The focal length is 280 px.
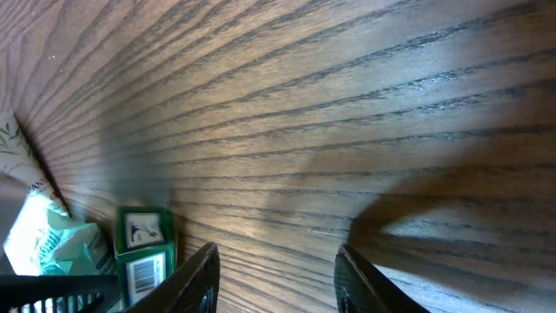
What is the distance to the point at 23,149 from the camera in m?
0.256

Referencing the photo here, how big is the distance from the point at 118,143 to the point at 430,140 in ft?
0.546

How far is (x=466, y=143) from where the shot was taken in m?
0.070

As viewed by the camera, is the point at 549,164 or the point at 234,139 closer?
the point at 549,164

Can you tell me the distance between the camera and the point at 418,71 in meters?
0.070

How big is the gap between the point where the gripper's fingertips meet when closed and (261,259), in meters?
0.038

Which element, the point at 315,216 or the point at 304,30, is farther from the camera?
the point at 315,216

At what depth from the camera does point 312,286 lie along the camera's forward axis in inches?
4.58

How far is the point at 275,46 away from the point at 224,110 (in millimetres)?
34

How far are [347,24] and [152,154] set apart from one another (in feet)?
0.395

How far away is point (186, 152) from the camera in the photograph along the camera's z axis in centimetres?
13.5

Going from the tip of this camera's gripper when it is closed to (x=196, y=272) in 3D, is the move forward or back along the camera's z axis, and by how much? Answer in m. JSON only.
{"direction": "back", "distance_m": 0.023}

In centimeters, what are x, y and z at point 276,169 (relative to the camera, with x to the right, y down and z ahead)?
(0.0, 0.5, 10.7)

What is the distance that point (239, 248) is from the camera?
5.36 inches

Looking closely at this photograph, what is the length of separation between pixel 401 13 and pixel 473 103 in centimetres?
2.8

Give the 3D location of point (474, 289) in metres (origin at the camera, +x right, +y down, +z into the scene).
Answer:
(0.057, 0.039, 0.080)

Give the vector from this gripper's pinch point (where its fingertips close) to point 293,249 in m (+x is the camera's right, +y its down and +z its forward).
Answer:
(0.007, 0.004, 0.021)

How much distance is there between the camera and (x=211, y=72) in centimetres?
10.9

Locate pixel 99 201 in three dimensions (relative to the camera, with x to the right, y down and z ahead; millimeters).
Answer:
(-138, 36, 219)

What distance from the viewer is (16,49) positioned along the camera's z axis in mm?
214

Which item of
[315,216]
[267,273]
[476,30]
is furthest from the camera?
[267,273]

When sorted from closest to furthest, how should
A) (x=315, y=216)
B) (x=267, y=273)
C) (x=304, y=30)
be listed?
(x=304, y=30) < (x=315, y=216) < (x=267, y=273)

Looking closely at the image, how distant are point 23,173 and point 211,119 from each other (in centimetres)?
23.8

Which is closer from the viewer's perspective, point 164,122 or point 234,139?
point 234,139

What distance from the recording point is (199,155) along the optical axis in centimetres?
13.0

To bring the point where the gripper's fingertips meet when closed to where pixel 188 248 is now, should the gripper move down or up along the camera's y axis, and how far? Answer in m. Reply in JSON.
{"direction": "down", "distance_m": 0.019}

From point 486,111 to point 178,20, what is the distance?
0.352ft
